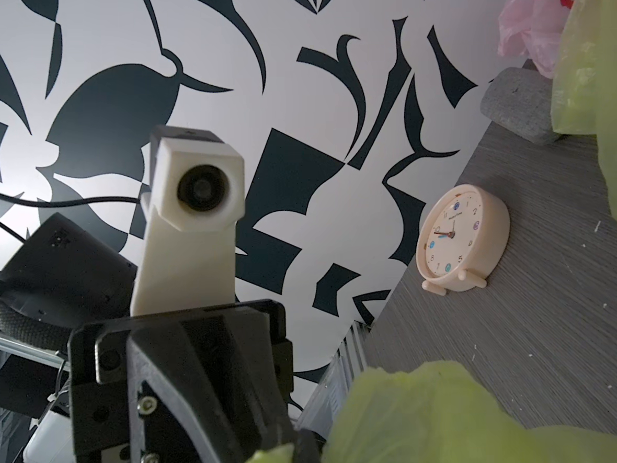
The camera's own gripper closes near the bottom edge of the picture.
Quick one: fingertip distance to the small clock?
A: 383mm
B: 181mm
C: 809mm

A

